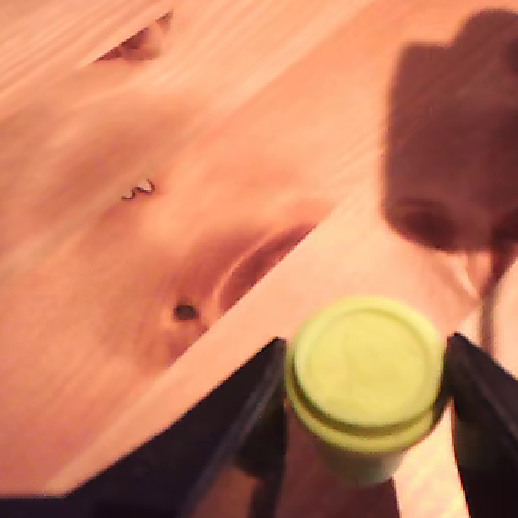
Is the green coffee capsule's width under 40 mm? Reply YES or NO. YES
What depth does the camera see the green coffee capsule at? 121 mm
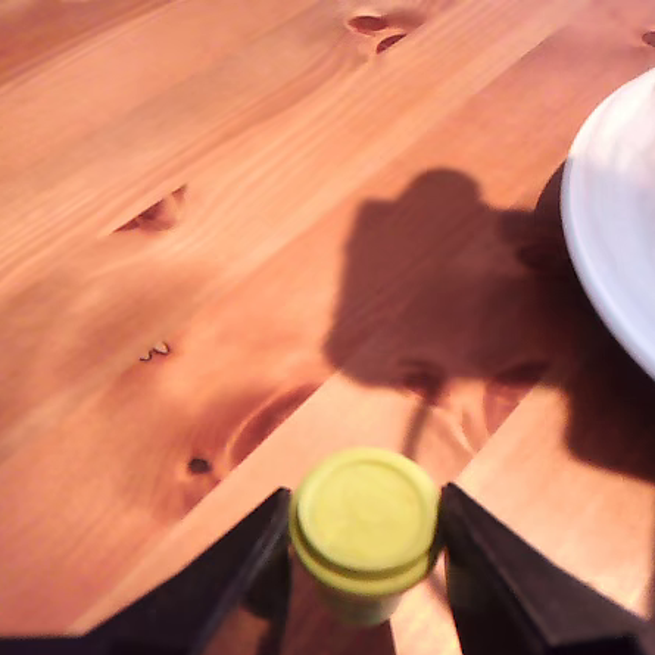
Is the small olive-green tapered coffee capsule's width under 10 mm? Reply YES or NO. NO
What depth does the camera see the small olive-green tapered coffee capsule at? 120 mm
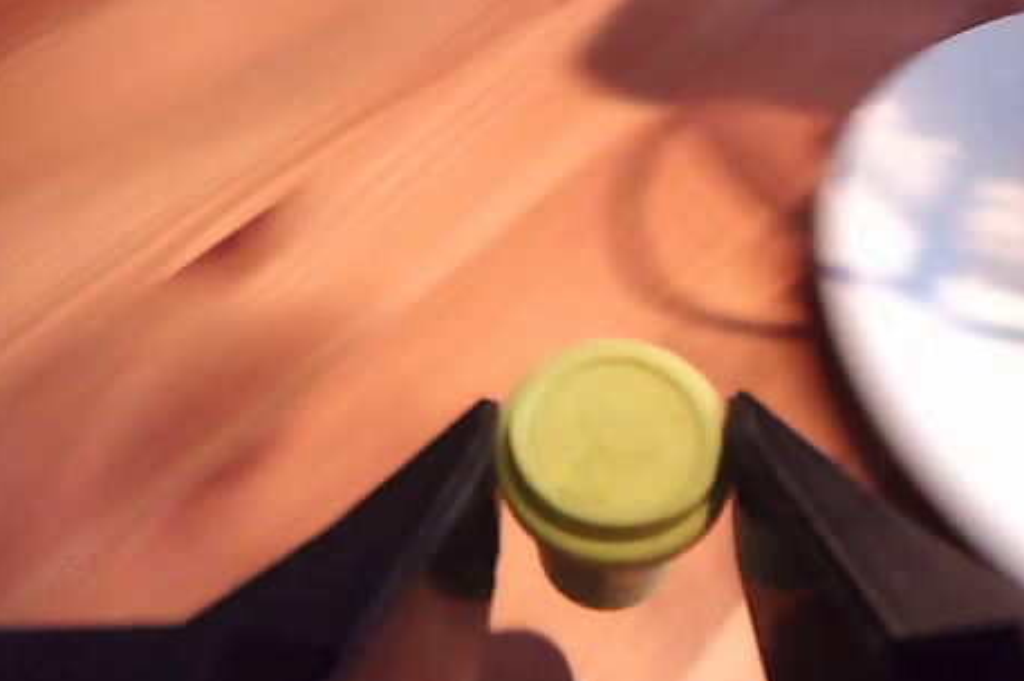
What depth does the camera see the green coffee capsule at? 122 mm
